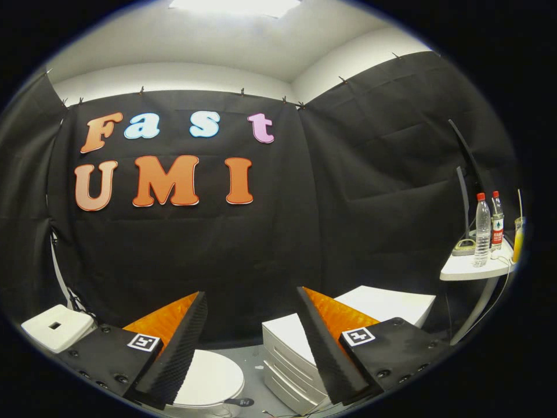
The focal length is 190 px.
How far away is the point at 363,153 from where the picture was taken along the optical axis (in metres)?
1.128

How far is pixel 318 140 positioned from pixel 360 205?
695mm

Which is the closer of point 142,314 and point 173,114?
point 142,314

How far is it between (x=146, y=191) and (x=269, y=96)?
1.503 m

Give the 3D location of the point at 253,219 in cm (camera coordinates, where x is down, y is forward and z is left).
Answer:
(7.5, 121.4, 16.1)

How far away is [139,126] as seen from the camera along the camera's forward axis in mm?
917

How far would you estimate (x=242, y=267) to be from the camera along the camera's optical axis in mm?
1146

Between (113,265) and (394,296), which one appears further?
(113,265)

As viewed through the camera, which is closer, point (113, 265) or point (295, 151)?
point (113, 265)

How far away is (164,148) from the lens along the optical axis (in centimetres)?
98.6

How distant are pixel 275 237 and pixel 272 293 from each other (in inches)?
18.26

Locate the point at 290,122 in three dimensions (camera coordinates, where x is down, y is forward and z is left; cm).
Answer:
(-85.5, 148.4, -12.7)

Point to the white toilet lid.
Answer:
[212, 380]

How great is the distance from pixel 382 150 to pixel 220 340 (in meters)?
1.865

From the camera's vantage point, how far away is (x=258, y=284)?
1.186m

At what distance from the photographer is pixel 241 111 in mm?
1288

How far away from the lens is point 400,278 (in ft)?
2.807

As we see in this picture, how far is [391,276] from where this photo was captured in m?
0.914
